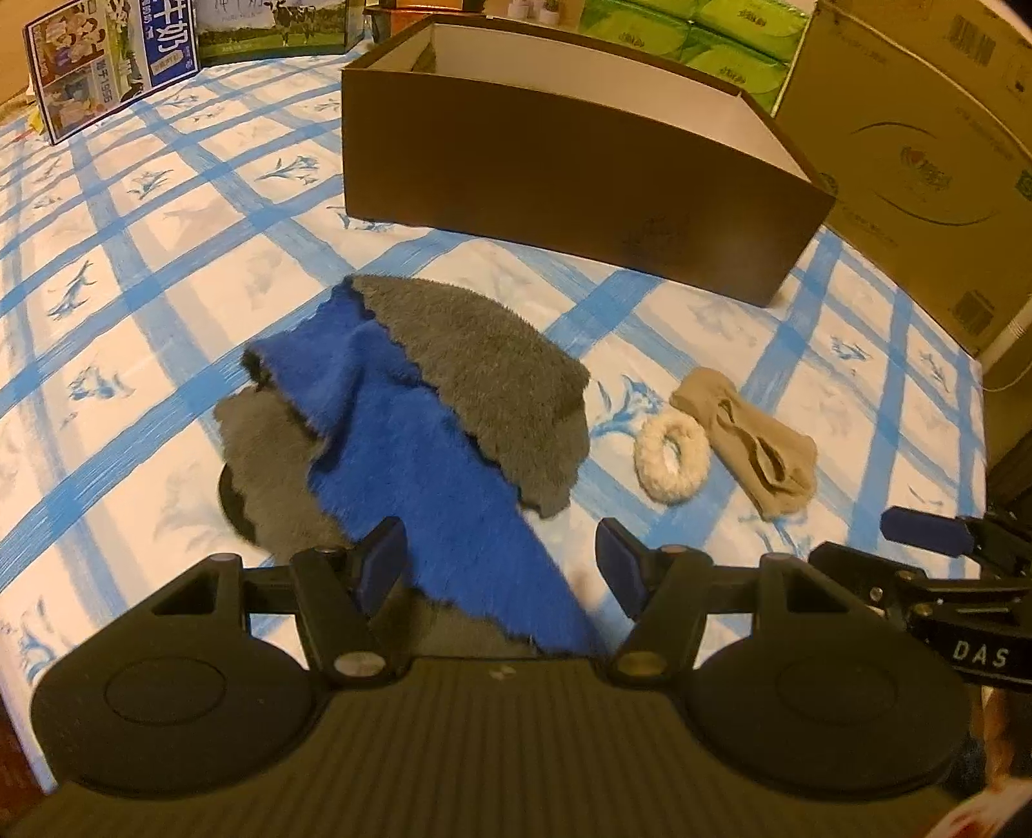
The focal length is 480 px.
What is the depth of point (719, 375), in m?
0.27
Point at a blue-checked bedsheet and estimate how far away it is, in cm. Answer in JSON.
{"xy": [188, 228], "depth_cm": 30.2}
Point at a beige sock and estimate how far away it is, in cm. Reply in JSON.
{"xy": [772, 461], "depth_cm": 24.2}
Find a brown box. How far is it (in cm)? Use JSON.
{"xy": [560, 140], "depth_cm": 26.1}
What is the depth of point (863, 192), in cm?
41.3
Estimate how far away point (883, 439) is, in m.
0.29
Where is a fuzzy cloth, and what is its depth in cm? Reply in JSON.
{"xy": [514, 388], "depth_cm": 21.1}
